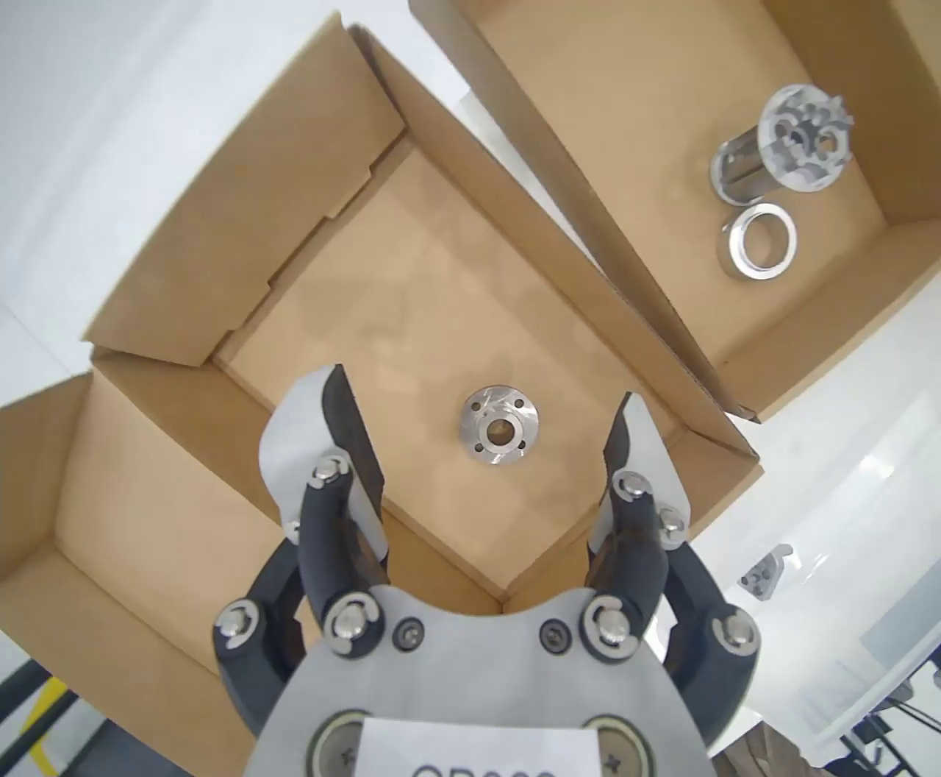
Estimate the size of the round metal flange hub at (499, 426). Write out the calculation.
Physical size ~ 5.7 cm
Opposite edges: (499, 385), (499, 463)
Apparent size = 463 - 385 = 78 px
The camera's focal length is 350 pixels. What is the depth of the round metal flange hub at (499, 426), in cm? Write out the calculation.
Distance = focal length * physical size / apparent size = 350 * 5.7 / 78 = 25.6 cm
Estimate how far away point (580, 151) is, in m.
0.21
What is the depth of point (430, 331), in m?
0.24
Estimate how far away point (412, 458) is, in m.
0.26
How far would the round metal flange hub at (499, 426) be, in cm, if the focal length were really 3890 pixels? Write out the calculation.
Distance = focal length * physical size / apparent size = 3890 * 5.7 / 78 = 284.3 cm
